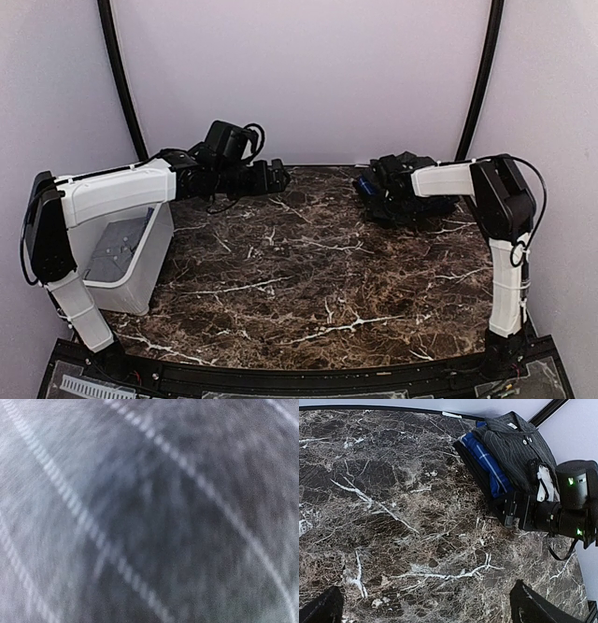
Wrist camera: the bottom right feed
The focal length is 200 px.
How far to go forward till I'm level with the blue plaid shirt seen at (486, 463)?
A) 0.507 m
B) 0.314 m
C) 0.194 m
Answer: B)
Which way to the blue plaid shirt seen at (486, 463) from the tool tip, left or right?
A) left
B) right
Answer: B)
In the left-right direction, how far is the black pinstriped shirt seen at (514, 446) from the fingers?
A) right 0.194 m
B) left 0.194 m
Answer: A)
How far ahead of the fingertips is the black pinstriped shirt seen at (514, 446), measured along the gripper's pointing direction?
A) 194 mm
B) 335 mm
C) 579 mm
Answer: B)
